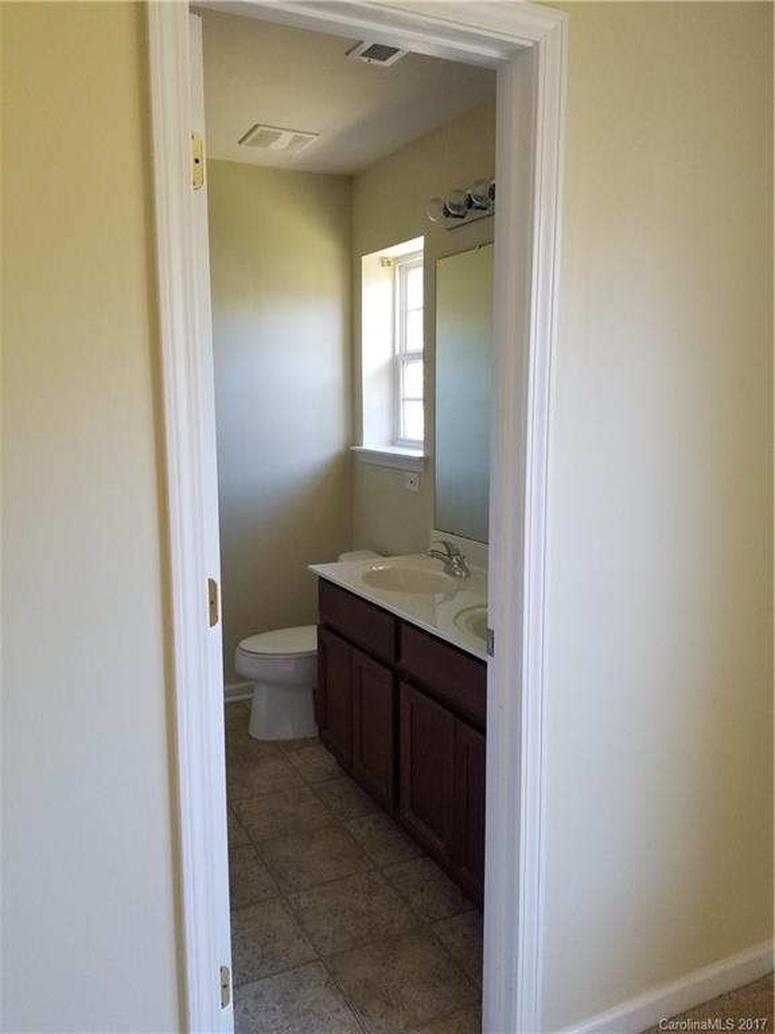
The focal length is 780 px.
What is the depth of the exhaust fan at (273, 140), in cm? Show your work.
Edges: (237, 143), (318, 135)
Actual size ≈ 33.2 cm
Size in the image = sqrt((318 - 237)^2 + (143 - 135)^2) = 81 px
Depth = focal length * actual size / size in the image = 780 * 33.2 / 81 = 319.7 cm
